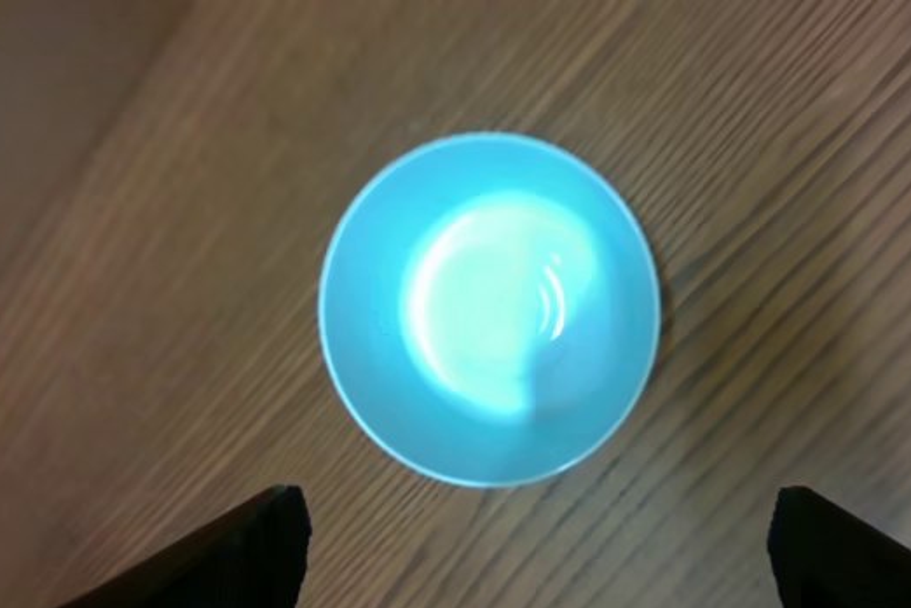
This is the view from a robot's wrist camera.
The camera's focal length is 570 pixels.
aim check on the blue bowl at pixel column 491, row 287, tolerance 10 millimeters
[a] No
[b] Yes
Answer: [a] No
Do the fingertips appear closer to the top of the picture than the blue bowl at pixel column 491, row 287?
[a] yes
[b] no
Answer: [b] no
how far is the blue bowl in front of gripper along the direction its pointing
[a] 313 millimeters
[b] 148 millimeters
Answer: [b] 148 millimeters
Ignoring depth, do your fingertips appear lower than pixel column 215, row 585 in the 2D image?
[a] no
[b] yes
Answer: [a] no
